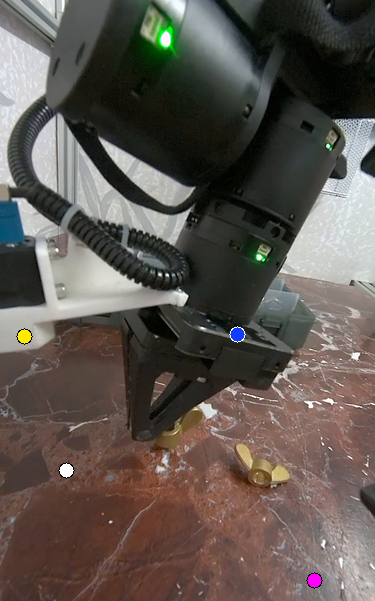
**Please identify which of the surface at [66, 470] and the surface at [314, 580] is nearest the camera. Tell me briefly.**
The surface at [314, 580] is closer to the camera.

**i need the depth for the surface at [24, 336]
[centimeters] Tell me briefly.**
Close to 13.0 cm.

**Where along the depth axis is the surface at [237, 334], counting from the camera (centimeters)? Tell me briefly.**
It's 14.6 cm away.

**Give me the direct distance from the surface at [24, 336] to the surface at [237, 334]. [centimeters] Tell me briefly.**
About 8.9 cm.

